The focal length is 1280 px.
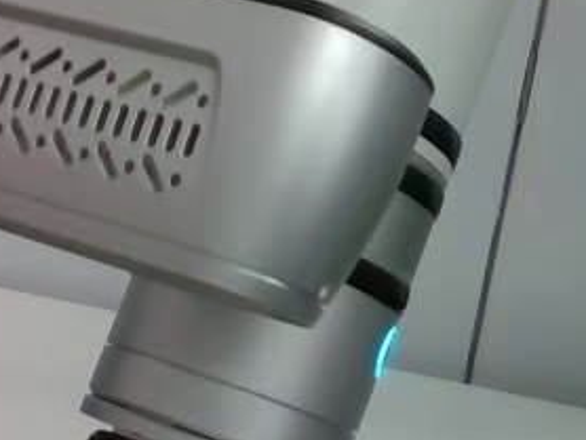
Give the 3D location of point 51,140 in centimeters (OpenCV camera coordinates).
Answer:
(-4.0, -1.3, 22.2)

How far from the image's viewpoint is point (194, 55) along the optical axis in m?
0.216

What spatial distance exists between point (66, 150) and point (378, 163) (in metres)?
0.053

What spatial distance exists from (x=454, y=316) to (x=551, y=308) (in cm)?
6.4

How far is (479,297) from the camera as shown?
33.20 inches

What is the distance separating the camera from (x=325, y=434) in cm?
24.8

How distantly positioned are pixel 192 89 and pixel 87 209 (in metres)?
0.027

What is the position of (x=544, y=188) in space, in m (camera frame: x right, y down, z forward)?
(0.163, -0.021, 0.825)

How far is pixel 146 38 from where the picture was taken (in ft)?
0.720

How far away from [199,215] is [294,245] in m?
0.016

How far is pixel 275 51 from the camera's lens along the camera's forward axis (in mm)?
212

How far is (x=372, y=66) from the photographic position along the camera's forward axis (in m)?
0.215

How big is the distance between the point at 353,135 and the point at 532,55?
0.625 m

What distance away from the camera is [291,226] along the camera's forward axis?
20.9cm

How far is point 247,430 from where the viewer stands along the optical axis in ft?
0.791

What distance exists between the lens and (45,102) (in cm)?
22.4

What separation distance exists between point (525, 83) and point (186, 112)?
62.9 centimetres

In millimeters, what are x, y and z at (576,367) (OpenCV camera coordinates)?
(188, 98, 838)
